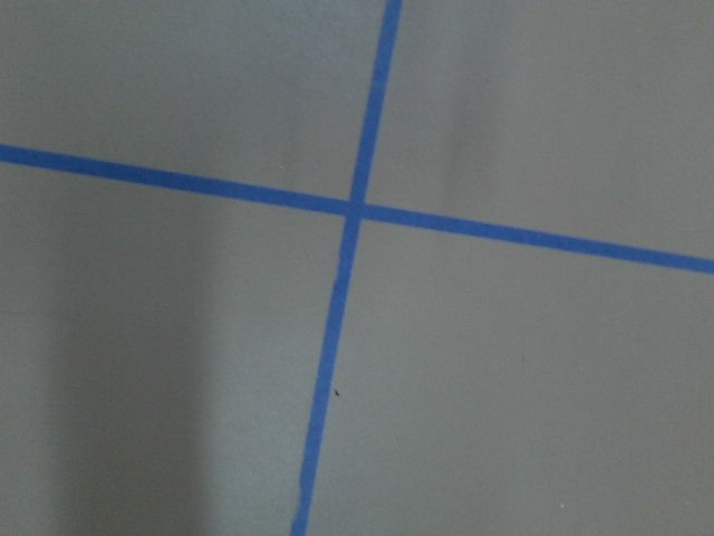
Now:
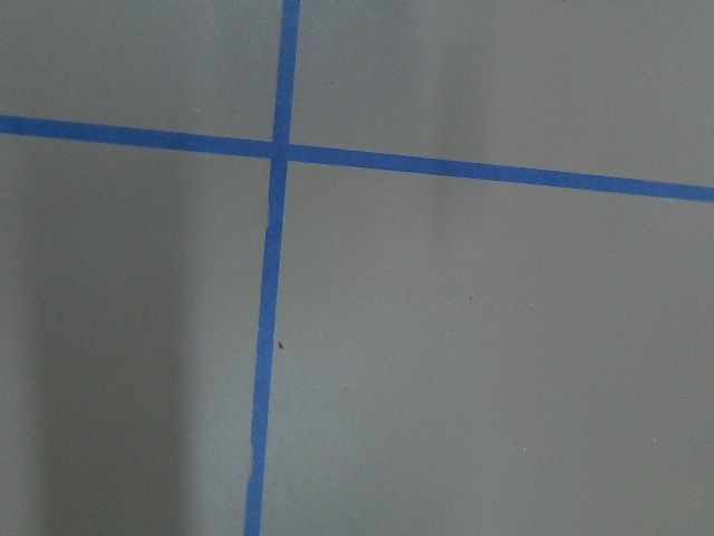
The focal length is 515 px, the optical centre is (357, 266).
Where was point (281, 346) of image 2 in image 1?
[337, 394]
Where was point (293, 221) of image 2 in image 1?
[361, 276]
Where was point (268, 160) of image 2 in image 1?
[342, 216]
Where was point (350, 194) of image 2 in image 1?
[416, 255]
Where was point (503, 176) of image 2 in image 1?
[561, 250]
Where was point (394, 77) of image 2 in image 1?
[468, 149]
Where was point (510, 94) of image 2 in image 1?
[574, 173]
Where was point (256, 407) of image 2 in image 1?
[307, 450]
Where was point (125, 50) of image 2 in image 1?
[221, 104]
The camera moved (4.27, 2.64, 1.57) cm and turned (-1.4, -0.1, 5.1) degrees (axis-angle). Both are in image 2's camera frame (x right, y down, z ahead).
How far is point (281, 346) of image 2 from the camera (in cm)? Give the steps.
In image 1: (337, 394)
Lens distortion: small
Corrected for the turn = (337, 394) rotated by (1.4, 0.1, -5.1) degrees = (349, 382)
Shift in x = 349 - 281 = 68 px
Pixels from centre = 349 - 357 = -8 px
Depth = (focal length · move right - pixels from centre · move ahead) / shift = (515 · 4.27 - (-8) · 1.57) / 68 = (2199.05 - (-12.56)) / 68 = 2211.61 / 68 = 32.5 cm
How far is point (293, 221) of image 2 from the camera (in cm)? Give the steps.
In image 1: (361, 276)
Lens distortion: small
Corrected for the turn = (361, 276) rotated by (1.4, 0.1, -5.1) degrees = (362, 263)
Shift in x = 362 - 293 = 69 px
Pixels from centre = 362 - 357 = 5 px
Depth = (focal length · move right - pixels from centre · move ahead) / shift = (515 · 4.27 - 5 · 1.57) / 69 = (2199.05 - 7.85) / 69 = 2191.2 / 69 = 31.8 cm
